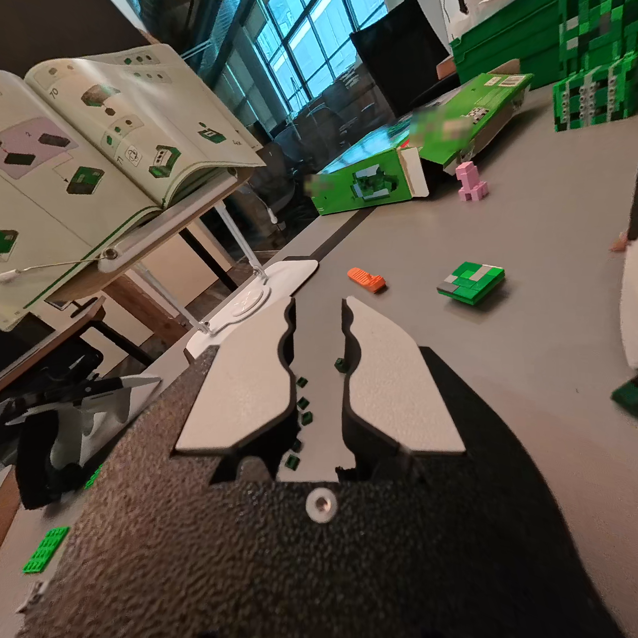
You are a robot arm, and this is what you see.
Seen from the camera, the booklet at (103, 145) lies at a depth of 0.292 metres.
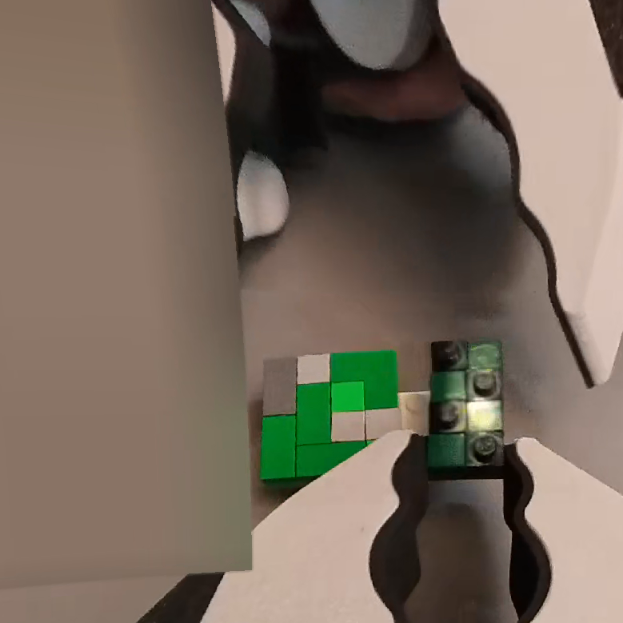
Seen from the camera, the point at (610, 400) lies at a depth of 0.160 metres.
